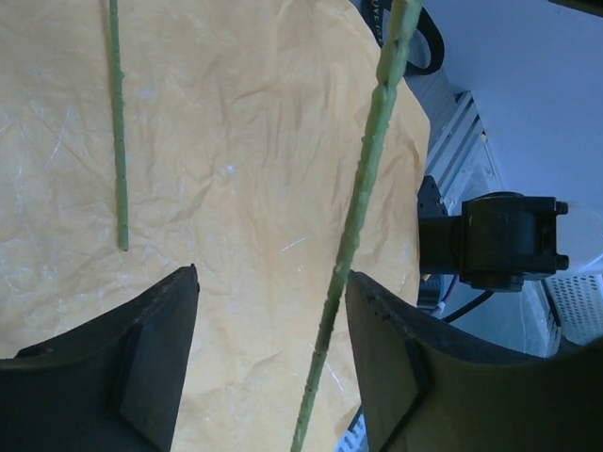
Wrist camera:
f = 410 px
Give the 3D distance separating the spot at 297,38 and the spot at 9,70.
Looks like 22.0 centimeters.
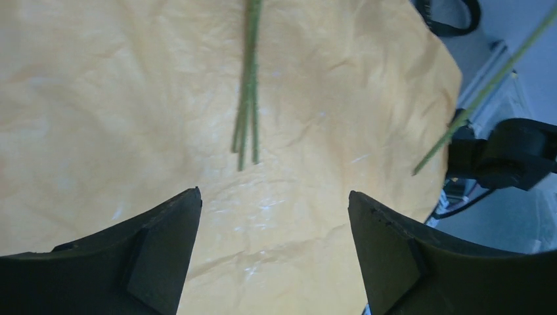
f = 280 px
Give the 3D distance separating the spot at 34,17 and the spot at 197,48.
Looks like 12.3 centimeters.
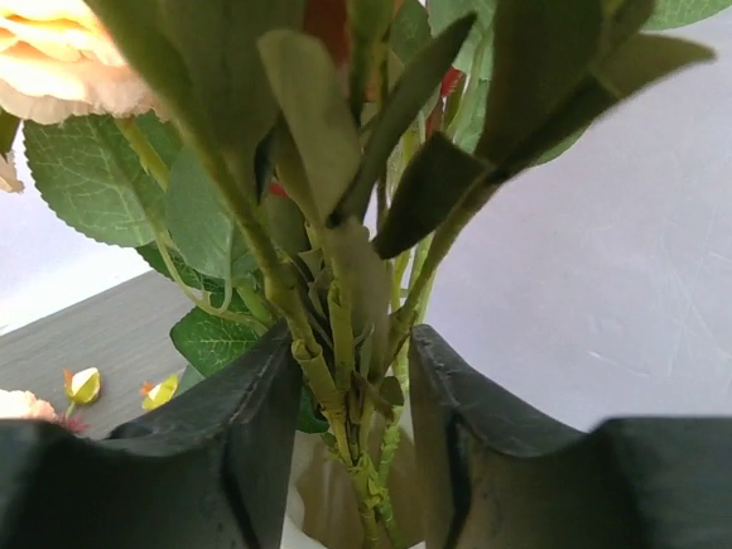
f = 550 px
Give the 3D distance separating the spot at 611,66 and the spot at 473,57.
Looks like 5.9 centimeters.
